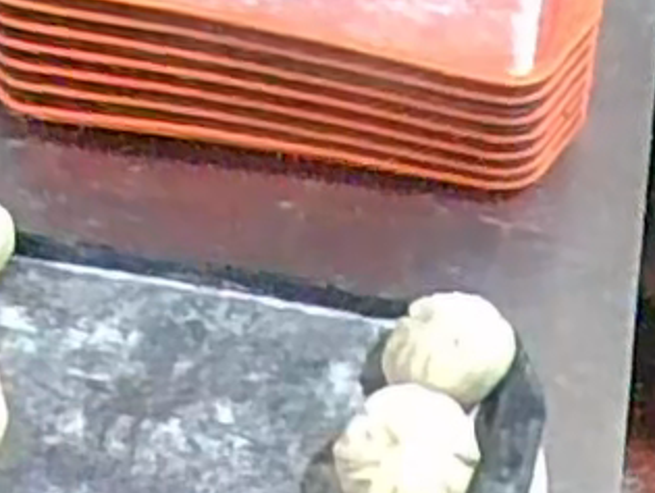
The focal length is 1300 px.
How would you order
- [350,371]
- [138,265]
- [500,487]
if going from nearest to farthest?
1. [500,487]
2. [350,371]
3. [138,265]

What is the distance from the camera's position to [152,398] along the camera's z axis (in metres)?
0.72

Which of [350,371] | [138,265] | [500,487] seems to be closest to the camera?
[500,487]

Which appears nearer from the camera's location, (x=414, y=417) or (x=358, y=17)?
(x=414, y=417)

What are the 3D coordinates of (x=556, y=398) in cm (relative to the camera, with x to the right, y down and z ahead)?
(12.9, 8.5, 73.5)

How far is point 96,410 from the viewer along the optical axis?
0.71 meters

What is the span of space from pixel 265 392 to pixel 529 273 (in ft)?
0.62

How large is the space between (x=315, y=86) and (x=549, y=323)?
214mm

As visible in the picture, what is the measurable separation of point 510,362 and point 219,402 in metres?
0.16

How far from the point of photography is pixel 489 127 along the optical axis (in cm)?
83.6

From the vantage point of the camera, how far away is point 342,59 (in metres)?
0.81

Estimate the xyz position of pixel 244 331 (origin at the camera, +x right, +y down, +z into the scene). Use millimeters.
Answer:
(-47, 48, 752)

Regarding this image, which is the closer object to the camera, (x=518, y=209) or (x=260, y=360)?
(x=260, y=360)

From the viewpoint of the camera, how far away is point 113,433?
70.1 centimetres

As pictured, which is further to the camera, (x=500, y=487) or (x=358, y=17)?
(x=358, y=17)

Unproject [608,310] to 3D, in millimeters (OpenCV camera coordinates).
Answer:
(166, 38, 765)

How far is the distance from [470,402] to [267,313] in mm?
141

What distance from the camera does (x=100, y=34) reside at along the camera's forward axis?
0.83m

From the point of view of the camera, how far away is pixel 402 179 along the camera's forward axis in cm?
86.7

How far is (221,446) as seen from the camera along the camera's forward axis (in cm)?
69.1

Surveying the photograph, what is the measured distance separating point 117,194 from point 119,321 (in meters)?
0.13

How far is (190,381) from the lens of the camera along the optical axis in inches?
28.52

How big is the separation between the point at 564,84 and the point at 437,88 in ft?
0.27
